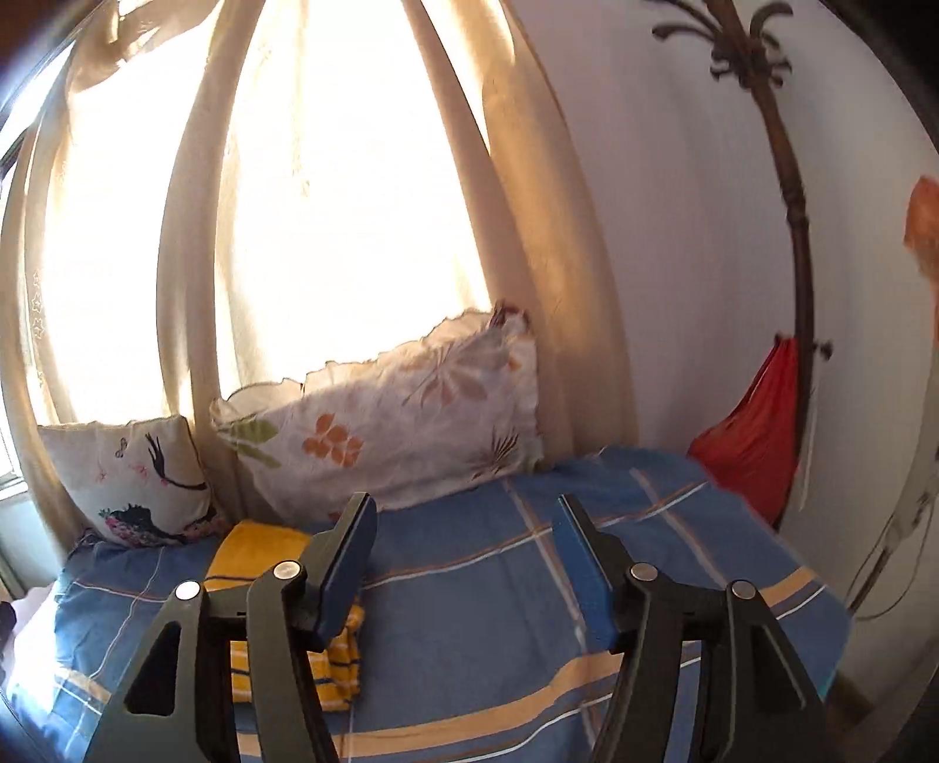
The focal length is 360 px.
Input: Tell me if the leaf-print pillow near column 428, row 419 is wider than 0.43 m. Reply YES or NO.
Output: NO
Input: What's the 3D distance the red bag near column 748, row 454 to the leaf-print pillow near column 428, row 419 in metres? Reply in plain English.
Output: Close to 0.543 m.
